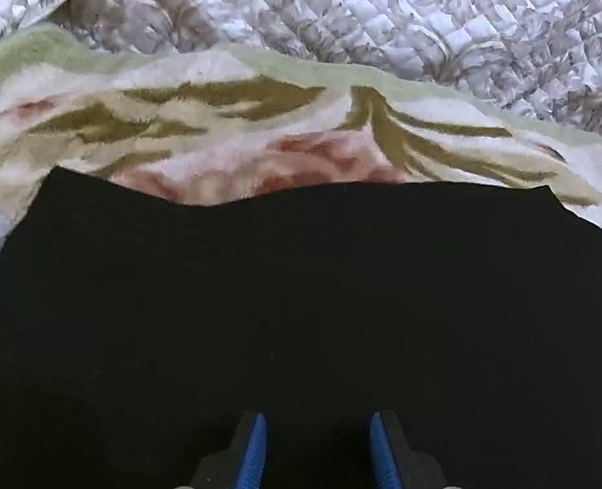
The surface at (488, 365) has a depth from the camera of 14.1 centimetres.
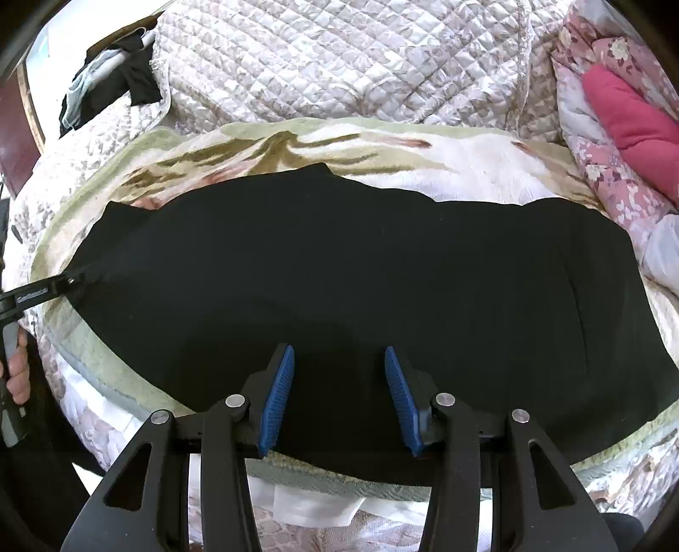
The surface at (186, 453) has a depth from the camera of 6.1 centimetres.
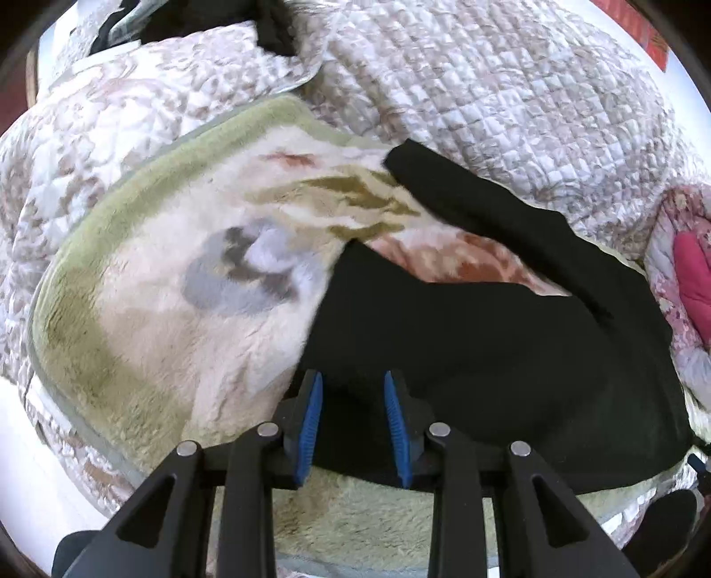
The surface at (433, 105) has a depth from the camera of 34.4 centimetres.
